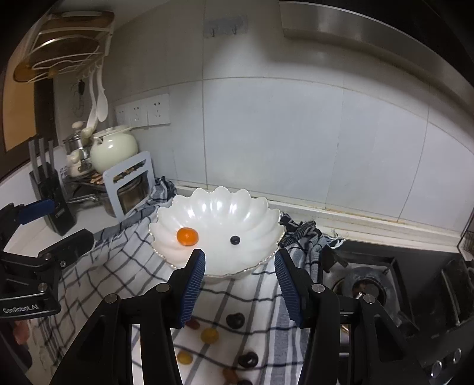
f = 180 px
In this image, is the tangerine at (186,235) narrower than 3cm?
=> no
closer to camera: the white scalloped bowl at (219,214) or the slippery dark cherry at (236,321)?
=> the slippery dark cherry
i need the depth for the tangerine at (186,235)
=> roughly 36.5cm
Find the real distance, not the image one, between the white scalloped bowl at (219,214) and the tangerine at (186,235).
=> roughly 12.6cm
